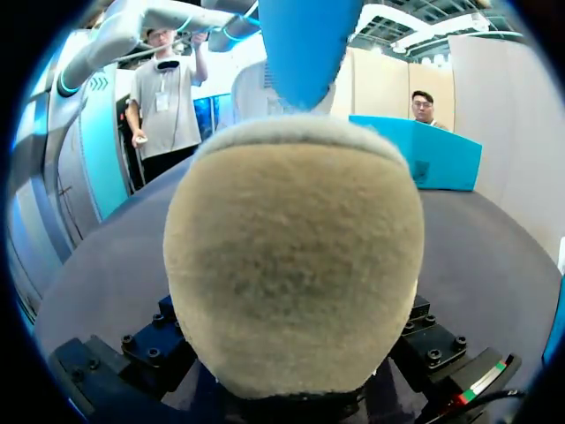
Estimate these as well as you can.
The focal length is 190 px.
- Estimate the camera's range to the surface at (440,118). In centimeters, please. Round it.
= 145
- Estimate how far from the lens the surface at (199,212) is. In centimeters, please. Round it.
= 4
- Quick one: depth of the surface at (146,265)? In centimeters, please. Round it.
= 15
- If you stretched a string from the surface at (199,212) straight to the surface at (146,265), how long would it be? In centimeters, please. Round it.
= 19
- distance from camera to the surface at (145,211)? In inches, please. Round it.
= 10
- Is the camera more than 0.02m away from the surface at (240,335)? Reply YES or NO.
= YES
